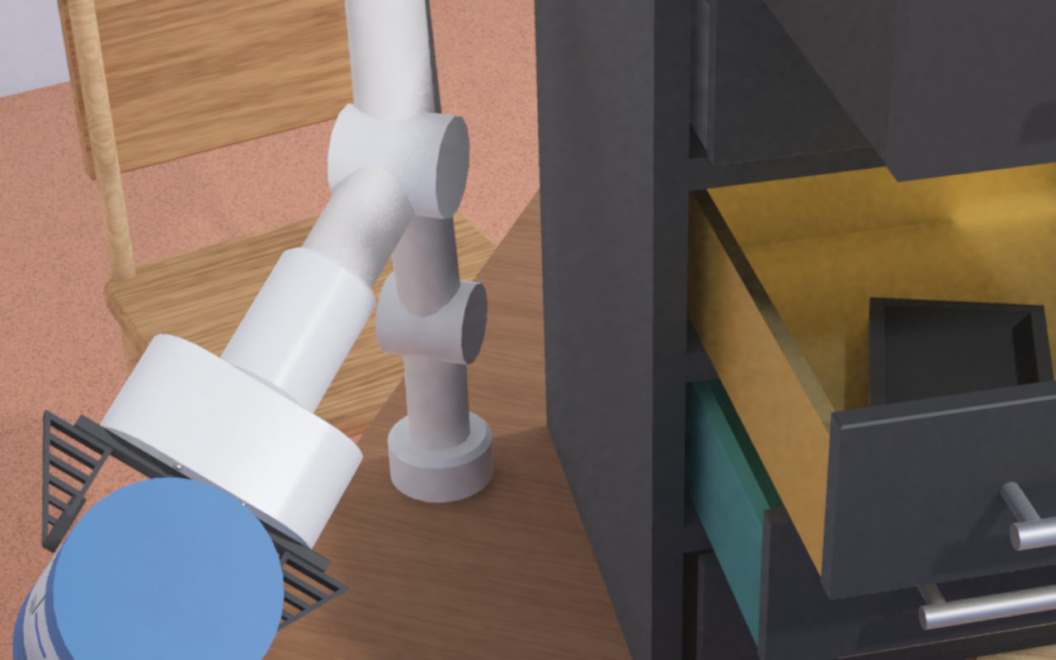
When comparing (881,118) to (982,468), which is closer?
(881,118)

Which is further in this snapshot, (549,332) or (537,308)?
(537,308)

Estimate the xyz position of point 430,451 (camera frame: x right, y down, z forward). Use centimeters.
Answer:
(-6.3, 7.8, 131.7)

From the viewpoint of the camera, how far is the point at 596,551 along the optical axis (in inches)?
49.78

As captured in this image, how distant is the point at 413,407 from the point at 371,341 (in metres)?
0.95

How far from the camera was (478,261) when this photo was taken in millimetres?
2393

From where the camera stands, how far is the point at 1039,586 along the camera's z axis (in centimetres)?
100.0

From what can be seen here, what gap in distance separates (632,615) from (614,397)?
0.431 feet

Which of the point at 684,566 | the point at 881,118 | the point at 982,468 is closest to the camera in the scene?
the point at 881,118

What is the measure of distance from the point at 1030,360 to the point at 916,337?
0.186ft

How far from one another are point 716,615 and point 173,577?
409 mm

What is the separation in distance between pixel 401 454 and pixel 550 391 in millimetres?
112

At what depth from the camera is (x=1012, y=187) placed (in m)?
1.13

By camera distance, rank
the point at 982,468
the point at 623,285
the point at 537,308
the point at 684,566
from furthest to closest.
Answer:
the point at 537,308 → the point at 684,566 → the point at 623,285 → the point at 982,468

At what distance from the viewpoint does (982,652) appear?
3.890ft

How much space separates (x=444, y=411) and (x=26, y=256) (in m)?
2.20

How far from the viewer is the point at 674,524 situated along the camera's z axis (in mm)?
1088

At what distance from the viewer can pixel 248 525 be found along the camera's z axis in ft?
2.62

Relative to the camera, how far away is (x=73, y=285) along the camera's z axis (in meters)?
3.27

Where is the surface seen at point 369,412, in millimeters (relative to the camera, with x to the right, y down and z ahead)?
(-166, 86, 2146)

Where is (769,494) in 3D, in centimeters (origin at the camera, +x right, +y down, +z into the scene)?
(13.1, 8.9, 110.8)

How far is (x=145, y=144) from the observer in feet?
7.62
